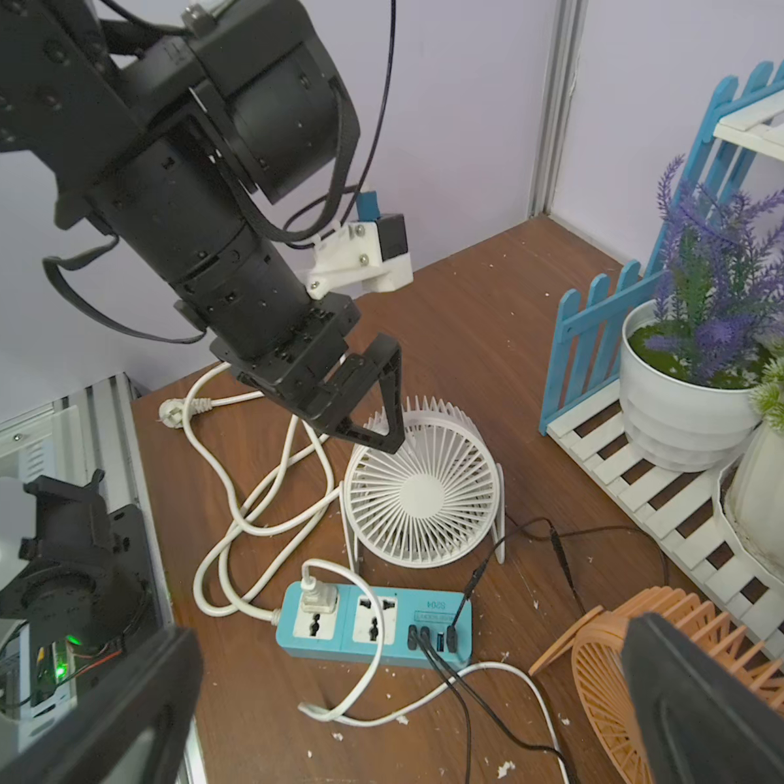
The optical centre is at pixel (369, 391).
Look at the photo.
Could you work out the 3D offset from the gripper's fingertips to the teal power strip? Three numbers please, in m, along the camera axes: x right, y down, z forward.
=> (-0.042, 0.130, 0.259)
